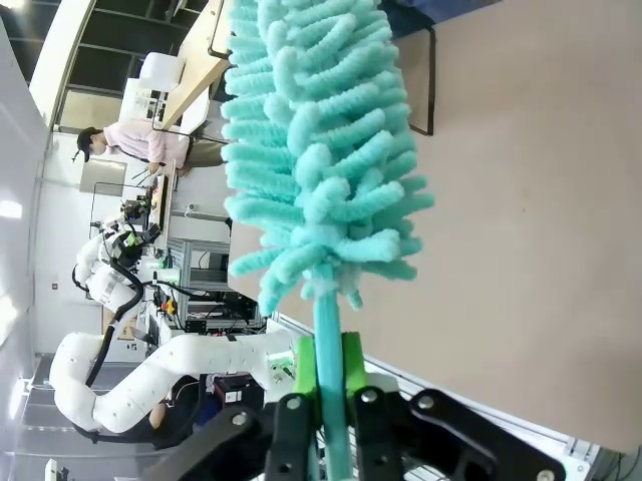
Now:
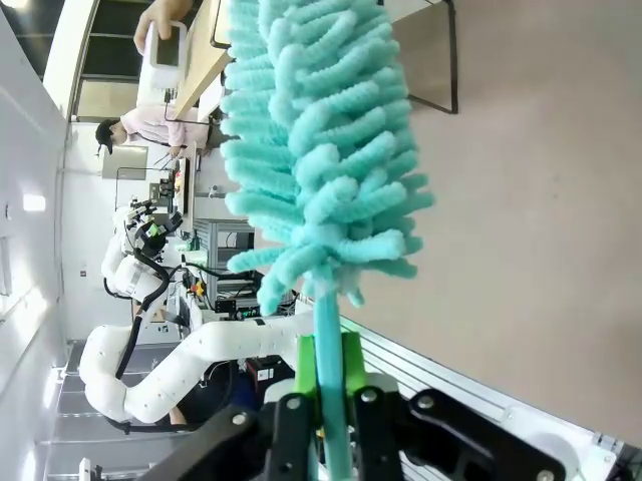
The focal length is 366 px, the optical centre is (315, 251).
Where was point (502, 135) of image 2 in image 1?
[475, 155]
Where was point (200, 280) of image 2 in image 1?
[171, 298]
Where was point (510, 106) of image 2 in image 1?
[483, 128]
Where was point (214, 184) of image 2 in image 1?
[190, 203]
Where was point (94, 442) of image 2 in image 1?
[58, 456]
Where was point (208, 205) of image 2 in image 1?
[183, 225]
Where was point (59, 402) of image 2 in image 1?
[25, 414]
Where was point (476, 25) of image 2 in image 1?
[456, 52]
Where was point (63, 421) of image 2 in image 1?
[28, 433]
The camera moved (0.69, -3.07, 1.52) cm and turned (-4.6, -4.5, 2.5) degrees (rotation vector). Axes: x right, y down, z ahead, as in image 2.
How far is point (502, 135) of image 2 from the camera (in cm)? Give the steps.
Same point in image 1: (475, 155)
Lens distortion: too large to triangulate
Depth by eye: about 46.5 cm
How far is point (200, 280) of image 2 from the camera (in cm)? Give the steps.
Same point in image 1: (171, 298)
Lens distortion: too large to triangulate
Depth by eye: about 272.3 cm
